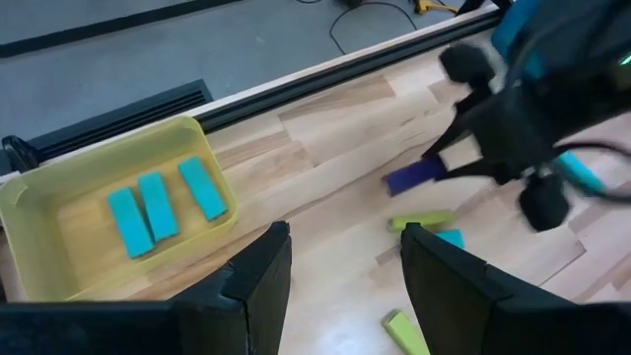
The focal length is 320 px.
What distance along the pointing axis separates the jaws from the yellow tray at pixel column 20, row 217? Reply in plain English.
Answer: That'd be 16.7 centimeters.
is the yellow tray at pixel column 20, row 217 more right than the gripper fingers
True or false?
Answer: False
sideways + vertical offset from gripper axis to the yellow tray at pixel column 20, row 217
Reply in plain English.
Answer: Shift 28.8 centimeters left and 7.7 centimeters down.
